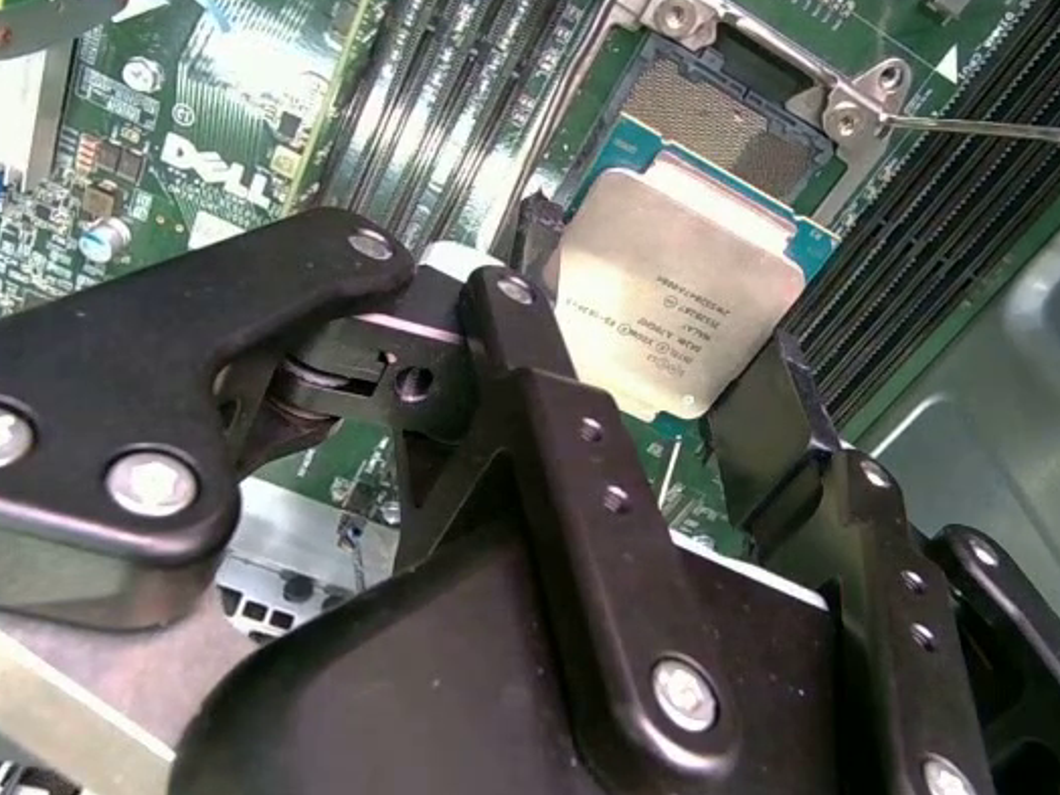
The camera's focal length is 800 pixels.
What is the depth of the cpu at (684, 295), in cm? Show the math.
True span ≈ 4.3 cm
Opposite edges: (564, 227), (764, 341)
Span in the image = √((764 - 564)² + (341 - 227)²) = 230 px
Distance = focal length · true span / span in the image = 800 · 4.3 / 230 = 15.0 cm
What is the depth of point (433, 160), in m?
0.19
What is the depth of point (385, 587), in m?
0.07
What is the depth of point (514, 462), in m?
0.08
